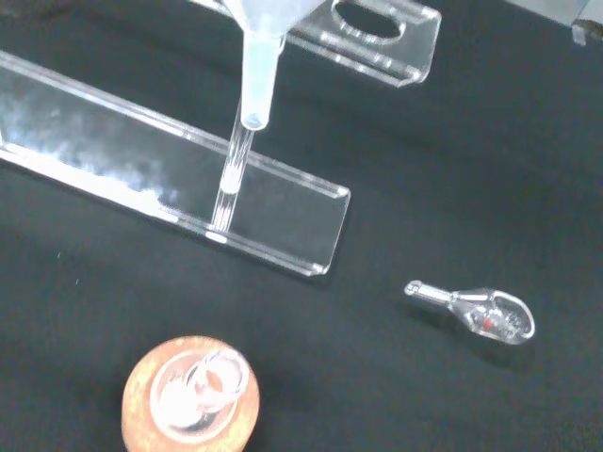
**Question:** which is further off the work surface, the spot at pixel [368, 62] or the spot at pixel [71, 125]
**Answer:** The spot at pixel [368, 62].

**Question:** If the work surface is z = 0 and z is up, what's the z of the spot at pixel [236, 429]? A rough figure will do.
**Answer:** 2 centimetres.

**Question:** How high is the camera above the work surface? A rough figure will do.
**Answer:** 36 centimetres.

